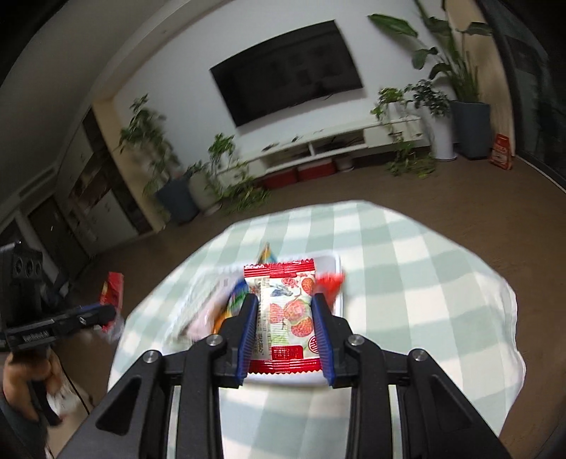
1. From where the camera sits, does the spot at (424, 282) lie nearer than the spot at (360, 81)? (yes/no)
yes
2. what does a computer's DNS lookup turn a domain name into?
an IP address
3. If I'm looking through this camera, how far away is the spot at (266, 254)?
0.30 m
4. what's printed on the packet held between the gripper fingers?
It has red and orange fruit-like pictures on a pale background, with red bands at the ends.
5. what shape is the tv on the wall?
flat rectangle
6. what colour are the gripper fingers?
black, with dark blue inner tips
